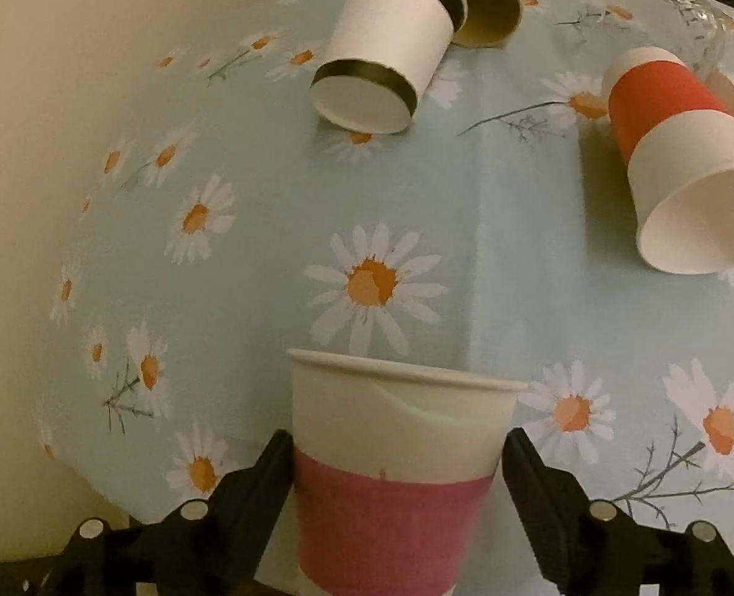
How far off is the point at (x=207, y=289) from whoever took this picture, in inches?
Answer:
Roughly 8 inches
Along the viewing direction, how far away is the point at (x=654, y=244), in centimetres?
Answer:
Roughly 12 centimetres
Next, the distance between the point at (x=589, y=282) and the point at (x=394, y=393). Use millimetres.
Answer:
Roughly 110 millimetres
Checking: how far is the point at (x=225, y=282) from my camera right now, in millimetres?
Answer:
Roughly 202 millimetres
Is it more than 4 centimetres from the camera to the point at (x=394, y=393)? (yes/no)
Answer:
Yes
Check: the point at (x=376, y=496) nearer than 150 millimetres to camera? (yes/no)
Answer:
Yes
